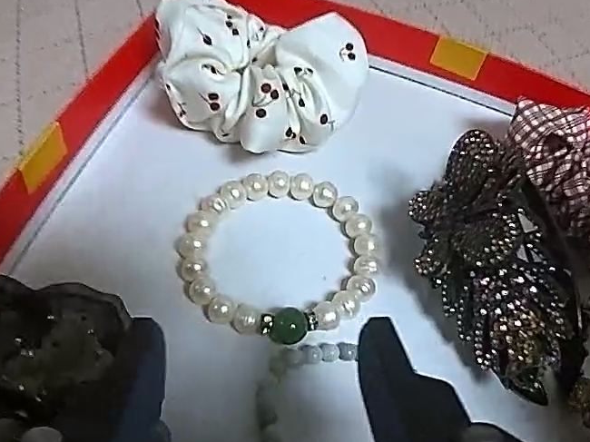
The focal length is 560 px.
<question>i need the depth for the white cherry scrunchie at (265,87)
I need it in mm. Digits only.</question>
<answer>196</answer>
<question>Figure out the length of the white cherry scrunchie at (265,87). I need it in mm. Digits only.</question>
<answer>75</answer>
